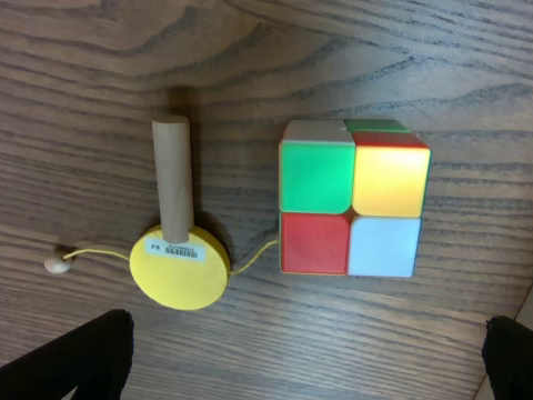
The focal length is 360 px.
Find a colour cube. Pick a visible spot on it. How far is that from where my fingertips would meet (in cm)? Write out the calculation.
Where the fingertips would meet: at (307, 329), depth ≈ 9.5 cm
Colour cube: at (355, 161), depth ≈ 11.8 cm
Forward = object depth − fingertip depth = 11.8 − 9.5 = 2.3 cm
Right of the fingertips ≈ 1.6 cm
Down from the fingertips ≈ -4.7 cm
Distance = √(forward² + right² + down²) = √(2.3² + 1.6² + (-4.7)²) = 5.5 cm
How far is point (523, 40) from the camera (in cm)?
14.9
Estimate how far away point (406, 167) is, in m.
0.118
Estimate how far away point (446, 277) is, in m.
0.190
